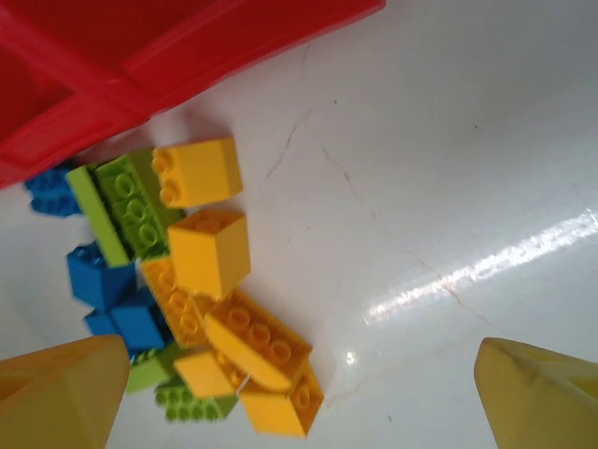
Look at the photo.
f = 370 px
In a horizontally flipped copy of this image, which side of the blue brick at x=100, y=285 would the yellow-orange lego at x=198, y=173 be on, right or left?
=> left
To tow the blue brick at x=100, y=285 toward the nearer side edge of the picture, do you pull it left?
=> yes
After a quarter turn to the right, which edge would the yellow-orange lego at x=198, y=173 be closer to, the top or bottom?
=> top
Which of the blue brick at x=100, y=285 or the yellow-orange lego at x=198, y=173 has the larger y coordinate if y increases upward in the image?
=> the yellow-orange lego
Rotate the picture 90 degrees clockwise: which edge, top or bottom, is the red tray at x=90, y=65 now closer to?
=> top
